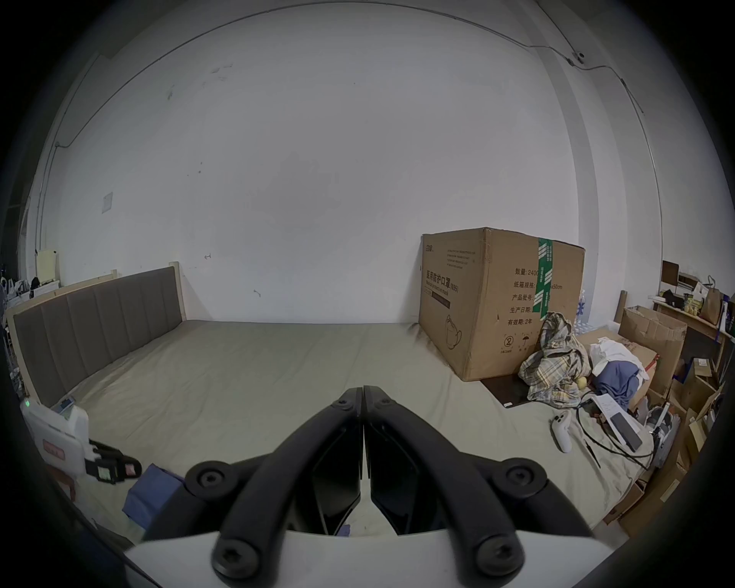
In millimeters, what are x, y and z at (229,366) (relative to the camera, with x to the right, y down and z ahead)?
(-464, 240, 610)

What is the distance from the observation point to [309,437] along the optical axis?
6.3 cm

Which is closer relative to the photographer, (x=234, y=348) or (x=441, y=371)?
(x=441, y=371)

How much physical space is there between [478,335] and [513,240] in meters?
0.267

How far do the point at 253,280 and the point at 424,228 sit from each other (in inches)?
32.40

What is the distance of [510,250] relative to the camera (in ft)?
1.565

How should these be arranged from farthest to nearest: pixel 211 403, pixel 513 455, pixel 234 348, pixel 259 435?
pixel 234 348, pixel 211 403, pixel 259 435, pixel 513 455

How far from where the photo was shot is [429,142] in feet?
2.635

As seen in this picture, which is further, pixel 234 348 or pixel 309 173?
pixel 309 173

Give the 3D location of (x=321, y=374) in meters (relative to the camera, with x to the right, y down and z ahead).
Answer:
(-0.138, 0.238, 0.612)

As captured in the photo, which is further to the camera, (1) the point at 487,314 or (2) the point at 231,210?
(2) the point at 231,210

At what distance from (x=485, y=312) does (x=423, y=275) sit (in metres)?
0.444

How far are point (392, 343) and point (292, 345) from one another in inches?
15.12

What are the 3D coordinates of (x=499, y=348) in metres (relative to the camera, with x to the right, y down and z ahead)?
(0.380, 0.155, 0.541)

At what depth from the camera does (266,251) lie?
919 mm

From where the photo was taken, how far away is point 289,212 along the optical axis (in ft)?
2.887

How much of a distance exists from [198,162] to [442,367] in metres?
1.506

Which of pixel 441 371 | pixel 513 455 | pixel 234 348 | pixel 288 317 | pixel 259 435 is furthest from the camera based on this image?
pixel 288 317

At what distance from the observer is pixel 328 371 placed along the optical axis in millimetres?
632

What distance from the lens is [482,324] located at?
1.713 ft

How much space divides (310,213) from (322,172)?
0.194 metres

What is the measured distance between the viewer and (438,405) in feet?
1.573

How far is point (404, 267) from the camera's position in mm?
936
